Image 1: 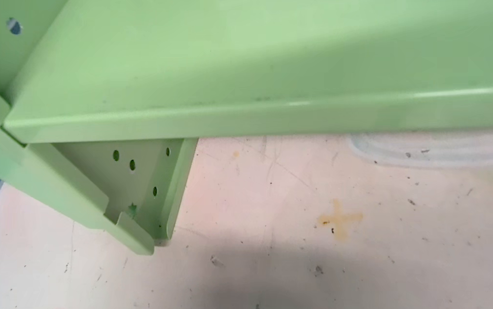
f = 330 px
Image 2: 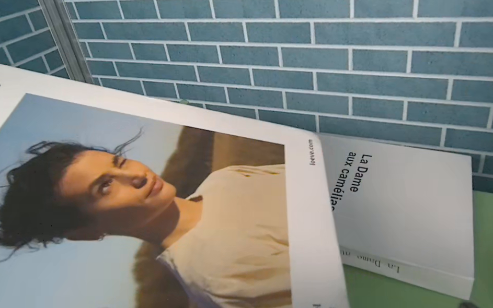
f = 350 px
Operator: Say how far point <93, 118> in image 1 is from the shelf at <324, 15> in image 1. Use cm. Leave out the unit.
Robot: 7.2
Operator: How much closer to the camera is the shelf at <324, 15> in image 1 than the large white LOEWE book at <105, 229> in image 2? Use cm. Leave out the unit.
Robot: 9.5
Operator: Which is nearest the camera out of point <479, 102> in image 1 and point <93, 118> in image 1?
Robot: point <479, 102> in image 1
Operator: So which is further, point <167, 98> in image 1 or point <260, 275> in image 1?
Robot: point <260, 275> in image 1
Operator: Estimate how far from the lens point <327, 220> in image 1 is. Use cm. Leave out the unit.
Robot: 19.4
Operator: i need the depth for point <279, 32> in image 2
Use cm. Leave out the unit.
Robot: 59.6
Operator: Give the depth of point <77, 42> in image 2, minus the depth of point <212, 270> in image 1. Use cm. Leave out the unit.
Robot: 63.7
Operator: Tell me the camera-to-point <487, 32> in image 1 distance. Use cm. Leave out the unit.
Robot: 7.5
